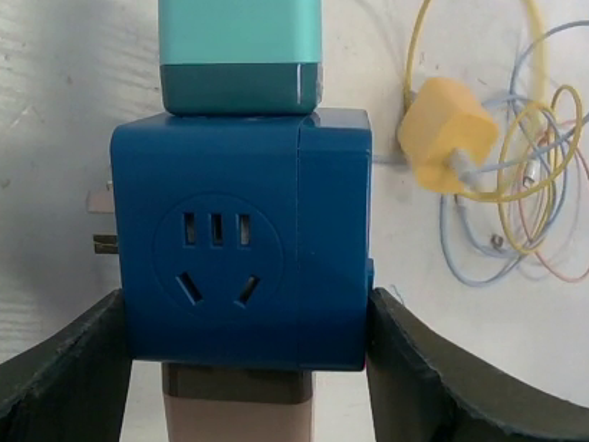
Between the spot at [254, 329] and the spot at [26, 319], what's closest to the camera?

The spot at [254, 329]

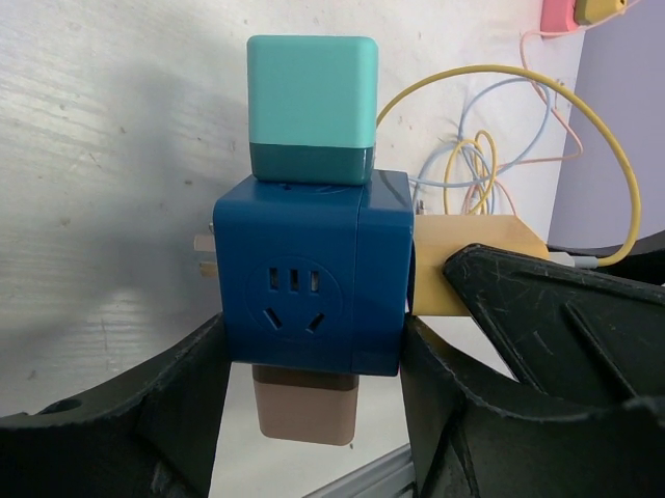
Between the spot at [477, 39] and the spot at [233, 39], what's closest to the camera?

The spot at [233, 39]

